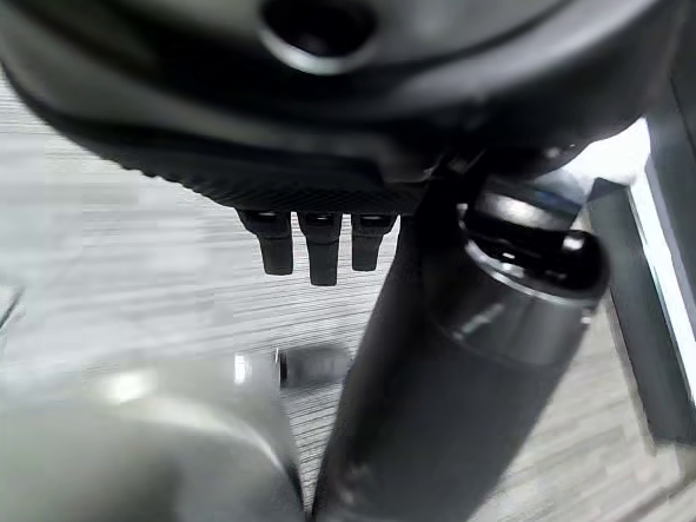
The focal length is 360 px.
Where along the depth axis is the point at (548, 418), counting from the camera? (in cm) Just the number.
75.0

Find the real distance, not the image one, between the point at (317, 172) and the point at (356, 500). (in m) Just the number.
0.072

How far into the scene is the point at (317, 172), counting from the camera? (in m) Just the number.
0.062

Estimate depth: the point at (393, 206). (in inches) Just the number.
3.2

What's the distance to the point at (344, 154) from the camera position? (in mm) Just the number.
57

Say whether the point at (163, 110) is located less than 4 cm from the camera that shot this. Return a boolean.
False

